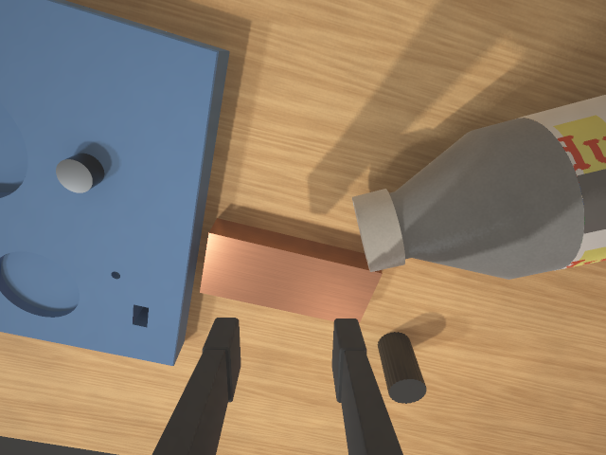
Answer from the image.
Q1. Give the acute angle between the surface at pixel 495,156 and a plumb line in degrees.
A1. 25°.

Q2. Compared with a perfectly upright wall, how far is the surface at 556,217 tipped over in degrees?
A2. 78°.

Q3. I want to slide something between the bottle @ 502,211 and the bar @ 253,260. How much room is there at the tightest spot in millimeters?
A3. 13 mm.

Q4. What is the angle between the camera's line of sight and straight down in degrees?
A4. 28°.

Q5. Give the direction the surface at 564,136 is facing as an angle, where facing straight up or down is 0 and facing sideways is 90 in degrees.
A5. 62°.

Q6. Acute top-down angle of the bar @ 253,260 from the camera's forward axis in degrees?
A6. 77°.

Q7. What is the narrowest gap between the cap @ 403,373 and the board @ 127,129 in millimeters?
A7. 109 mm.

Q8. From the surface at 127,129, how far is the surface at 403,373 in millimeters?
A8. 165 mm.

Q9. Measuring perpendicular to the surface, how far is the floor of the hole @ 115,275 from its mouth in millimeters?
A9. 3 mm.

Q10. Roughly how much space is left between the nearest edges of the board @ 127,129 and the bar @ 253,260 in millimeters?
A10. 6 mm.

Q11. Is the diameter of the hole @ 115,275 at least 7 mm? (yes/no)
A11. No.

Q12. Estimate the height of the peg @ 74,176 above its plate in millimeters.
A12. 8 mm.

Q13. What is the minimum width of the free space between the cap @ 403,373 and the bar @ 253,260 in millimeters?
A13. 28 mm.

